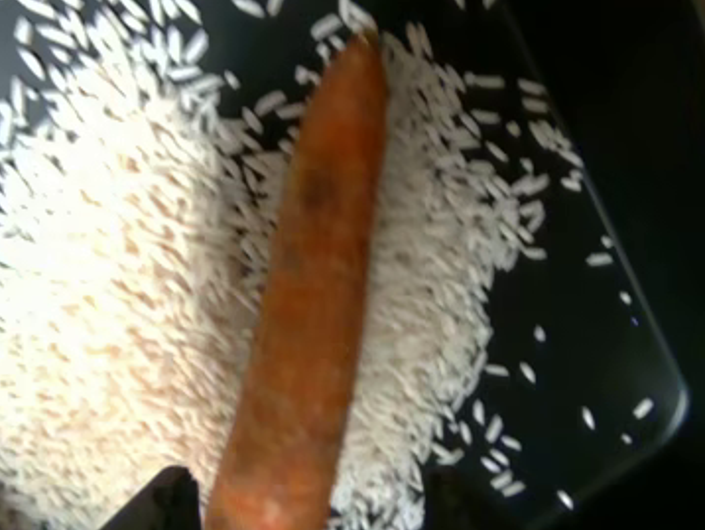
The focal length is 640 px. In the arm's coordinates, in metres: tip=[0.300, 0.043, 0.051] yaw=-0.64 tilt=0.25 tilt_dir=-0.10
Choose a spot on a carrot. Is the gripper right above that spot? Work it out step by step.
Carrot: pixel (280, 462)
Spot straight below the gripper: (259, 378)
Offset right in the image ≈ 0.003 m
Offset up in the image ≈ -0.017 m
Image right, in the arm's axes = (cos(yaw), sin(yaw)) = (cos(-0.64), sin(-0.64)) = (0.802, -0.597)
Image up, in the arm's axes = (-sin(yaw), cos(yaw)) = (0.597, 0.802)
Move = offset right * image right + offset up * image up = 0.003 * (0.802, -0.597) + (-0.017) * (0.597, 0.802) = (-0.008, -0.015) m
Goal = tip + move = (0.300, 0.043) + (-0.008, -0.015) = (0.292, 0.028) m
Distance to move = sqrt((-0.008)^2 + (-0.015)^2) = 0.017 m
Lined up (within 0.02 m)? 0.017 < 0.02, so yes
